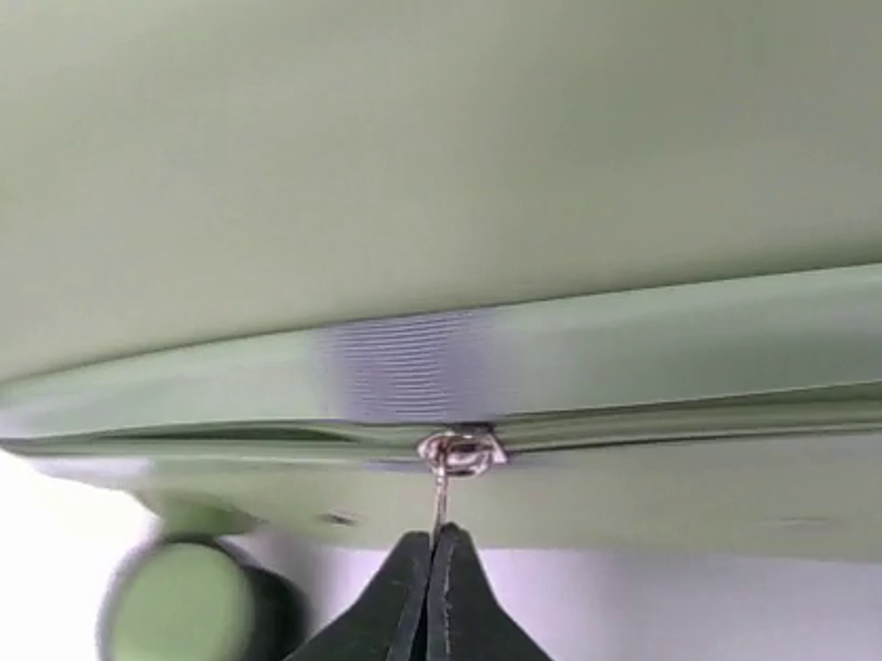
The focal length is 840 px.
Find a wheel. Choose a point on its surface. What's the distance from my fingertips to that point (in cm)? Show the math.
Where the fingertips would meet: at (438, 549), depth ≈ 14.9 cm
Wheel: at (194, 624), depth ≈ 24.6 cm
Forward = object depth − fingertip depth = 24.6 − 14.9 = 9.7 cm
Right of the fingertips ≈ -7.6 cm
Down from the fingertips ≈ 3.5 cm
Straight-line distance = √(forward² + right² + down²) = √(9.7² + (-7.6)² + 3.5²) = 12.8 cm
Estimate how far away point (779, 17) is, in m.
0.09
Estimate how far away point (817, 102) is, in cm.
9.4
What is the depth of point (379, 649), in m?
0.09
